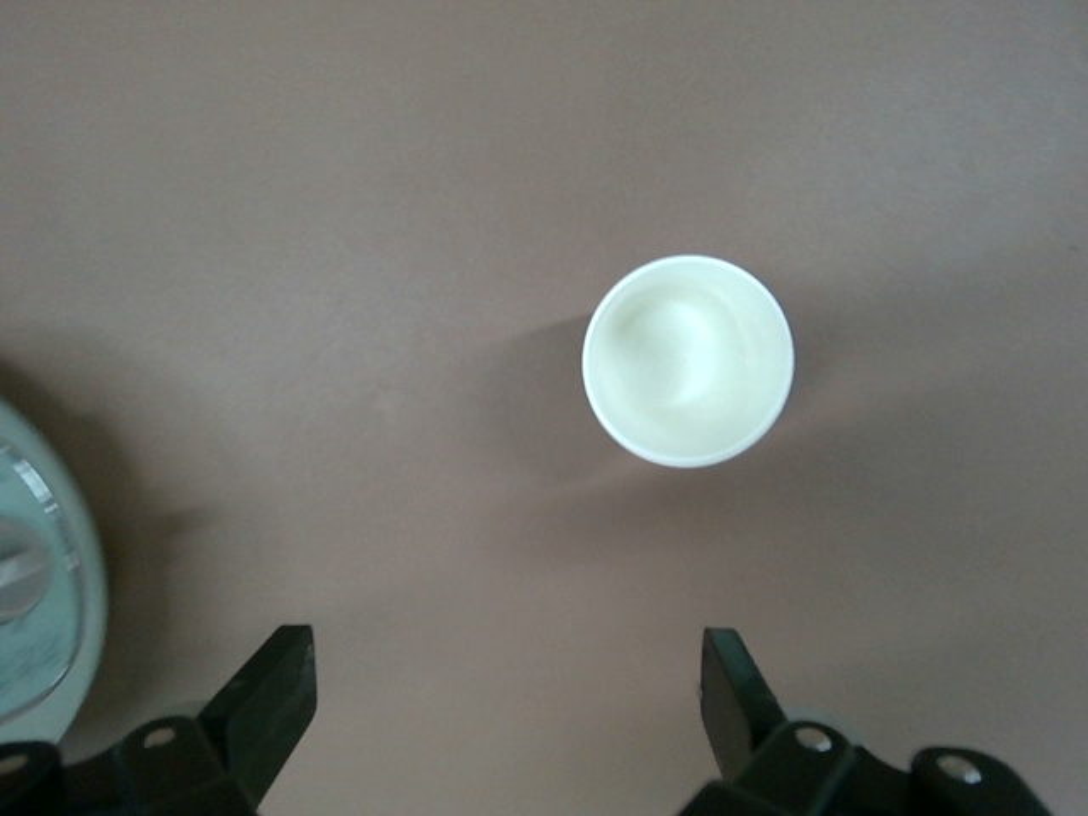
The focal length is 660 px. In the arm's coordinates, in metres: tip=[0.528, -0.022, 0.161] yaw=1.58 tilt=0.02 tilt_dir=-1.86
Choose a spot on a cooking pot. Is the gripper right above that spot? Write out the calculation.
Cooking pot: pixel (689, 362)
Spot straight below the gripper: (536, 510)
Error right in the picture ≈ 0.076 m
Error up in the picture ≈ 0.073 m
Picture right, in the arm's axes = (cos(yaw), sin(yaw)) = (cos(1.58), sin(1.58)) = (-0.009, 1.000)
Picture up, in the arm's axes = (-sin(yaw), cos(yaw)) = (-1.000, -0.009)
Move = error right × picture right + error up × picture up = 0.076 × (-0.009, 1.000) + 0.073 × (-1.000, -0.009) = (-0.074, 0.075) m
New position = tip + move = (0.528, -0.022) + (-0.074, 0.075) = (0.454, 0.053) m
Length of the move = √((-0.074)² + 0.075²) = 0.105 m
Lined up (within 0.02 m)? 0.105 ≥ 0.02, so no
